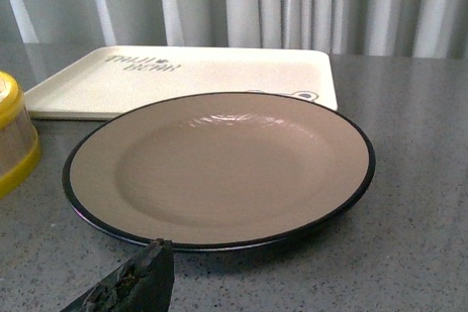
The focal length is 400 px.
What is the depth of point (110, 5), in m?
0.685
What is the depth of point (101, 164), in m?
0.296
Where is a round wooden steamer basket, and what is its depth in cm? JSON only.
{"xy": [6, 150], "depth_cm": 33.2}
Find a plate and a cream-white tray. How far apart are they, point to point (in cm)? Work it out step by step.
Plate: at (217, 171), depth ~ 33.9 cm
Cream-white tray: at (116, 80), depth ~ 58.7 cm
Offset across the image ~ 23.4 cm
Depth offset = 58.7 - 33.9 = 24.8 cm
Straight-line distance = sqrt(offset across the image**2 + depth offset**2) = sqrt(23.4**2 + 24.8**2) = 34.1 cm
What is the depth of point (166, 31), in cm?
72.2
